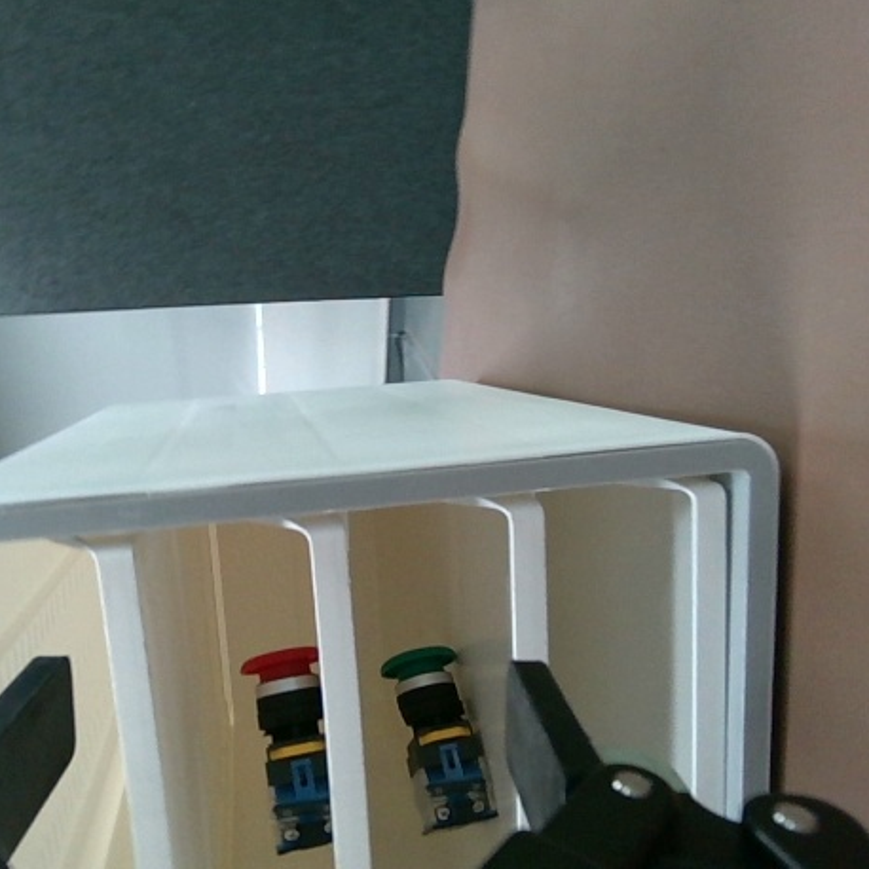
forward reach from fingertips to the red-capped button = 151 mm
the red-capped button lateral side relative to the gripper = left
